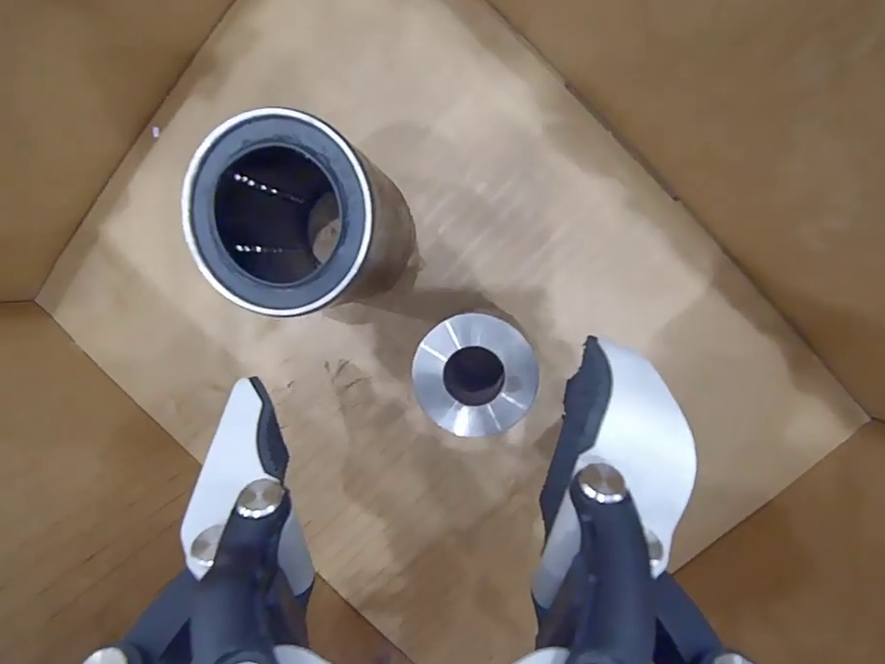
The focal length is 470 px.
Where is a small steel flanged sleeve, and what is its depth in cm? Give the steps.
Location: (475, 389)
Opposite edges: (412, 375), (539, 375)
Apparent size = 539 − 412 = 127 px
Actual size ≈ 3.9 cm
Distance = focal length × actual size / apparent size = 470 × 3.9 / 127 = 14.4 cm
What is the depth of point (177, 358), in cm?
20.5
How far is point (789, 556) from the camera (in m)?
0.160
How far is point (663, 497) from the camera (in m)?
0.088
